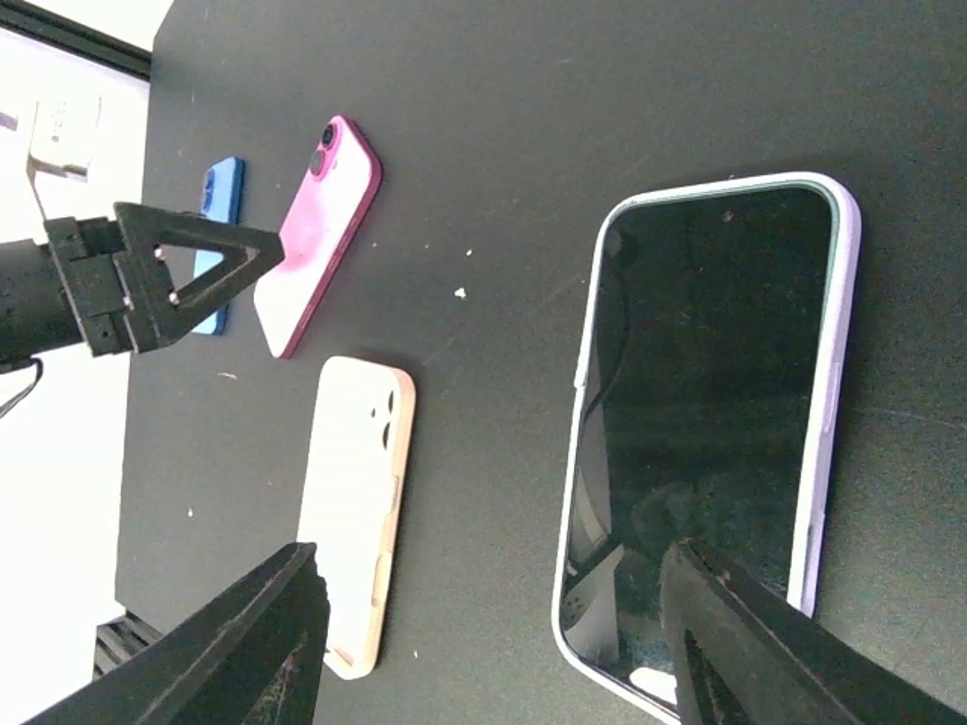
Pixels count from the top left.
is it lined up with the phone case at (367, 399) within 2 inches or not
no
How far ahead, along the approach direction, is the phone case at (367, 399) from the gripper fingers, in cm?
approx. 19.0 centimeters
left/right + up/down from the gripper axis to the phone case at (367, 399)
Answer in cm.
left 6.2 centimeters; down 7.5 centimeters
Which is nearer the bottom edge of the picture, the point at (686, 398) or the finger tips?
the finger tips
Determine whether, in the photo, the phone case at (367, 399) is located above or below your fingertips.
above
